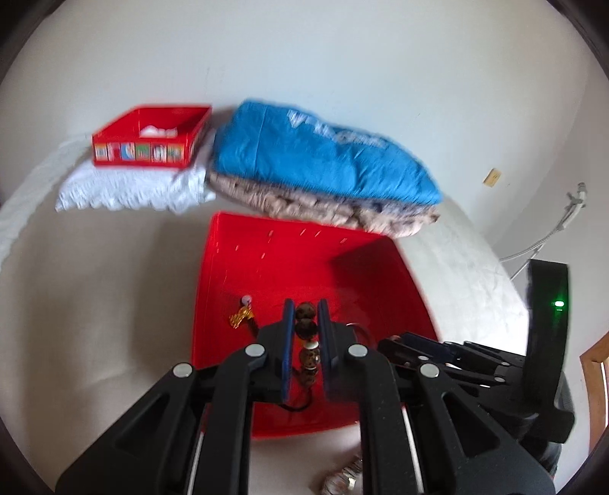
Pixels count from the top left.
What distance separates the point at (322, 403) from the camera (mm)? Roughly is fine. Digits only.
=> 205
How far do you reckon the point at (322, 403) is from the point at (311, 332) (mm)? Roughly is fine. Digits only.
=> 149
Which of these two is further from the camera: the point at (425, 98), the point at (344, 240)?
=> point at (425, 98)
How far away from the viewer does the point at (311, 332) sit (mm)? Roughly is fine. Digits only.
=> 114
